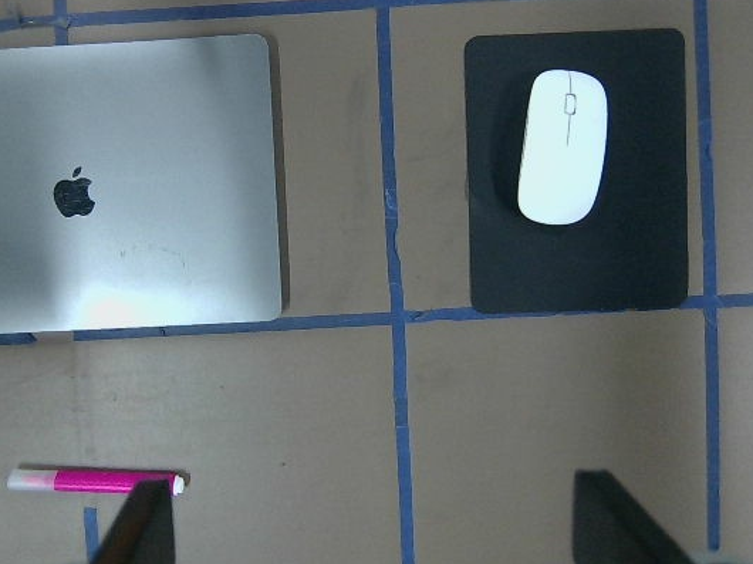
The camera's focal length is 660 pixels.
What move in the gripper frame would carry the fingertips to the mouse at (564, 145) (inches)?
6.4 right, 4.1 up and 12.6 forward
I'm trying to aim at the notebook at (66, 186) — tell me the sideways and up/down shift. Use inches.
8.0 left and 3.0 up
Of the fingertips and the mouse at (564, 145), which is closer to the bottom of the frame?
the fingertips
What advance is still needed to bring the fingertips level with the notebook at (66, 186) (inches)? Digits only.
13.5
